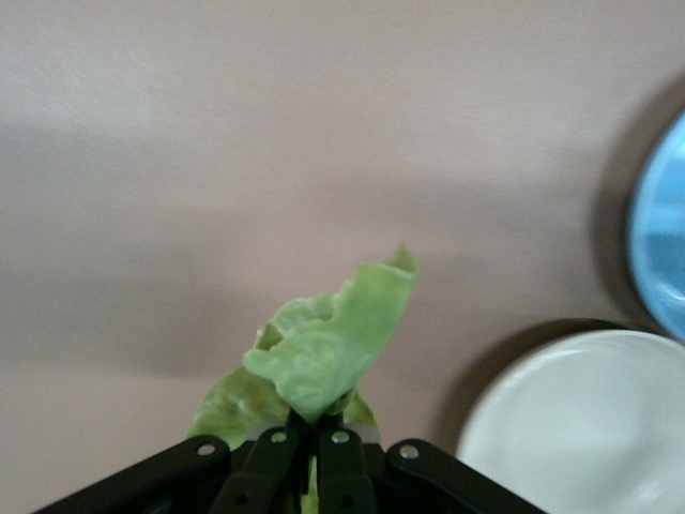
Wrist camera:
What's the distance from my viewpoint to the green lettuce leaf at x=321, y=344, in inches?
4.9 inches
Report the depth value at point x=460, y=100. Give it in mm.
249 millimeters
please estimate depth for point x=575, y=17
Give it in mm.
243 millimeters
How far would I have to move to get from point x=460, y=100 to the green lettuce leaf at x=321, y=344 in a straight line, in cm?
19.1 centimeters
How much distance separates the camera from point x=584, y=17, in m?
0.243 meters
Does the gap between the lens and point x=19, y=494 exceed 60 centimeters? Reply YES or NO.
NO
